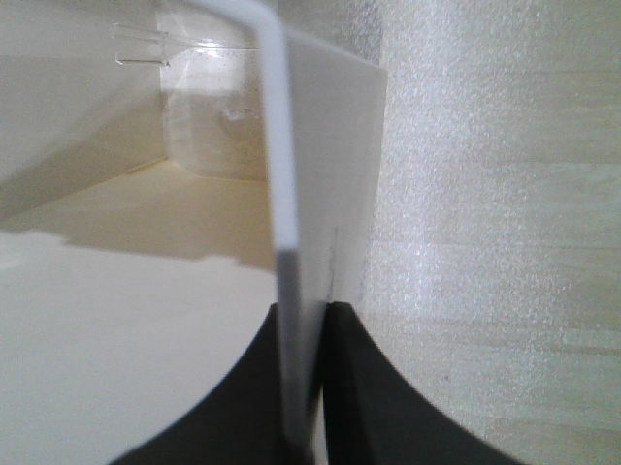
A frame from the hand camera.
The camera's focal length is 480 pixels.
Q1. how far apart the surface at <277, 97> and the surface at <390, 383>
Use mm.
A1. 51 mm

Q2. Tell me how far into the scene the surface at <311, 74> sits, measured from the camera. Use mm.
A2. 85 mm

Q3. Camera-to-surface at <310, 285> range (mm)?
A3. 91 mm

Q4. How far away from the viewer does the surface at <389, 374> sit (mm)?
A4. 85 mm

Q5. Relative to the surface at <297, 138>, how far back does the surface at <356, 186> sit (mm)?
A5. 152 mm

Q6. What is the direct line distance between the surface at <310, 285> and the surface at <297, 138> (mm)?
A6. 30 mm

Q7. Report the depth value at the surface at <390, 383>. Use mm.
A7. 82 mm

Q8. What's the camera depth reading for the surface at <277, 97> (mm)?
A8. 70 mm

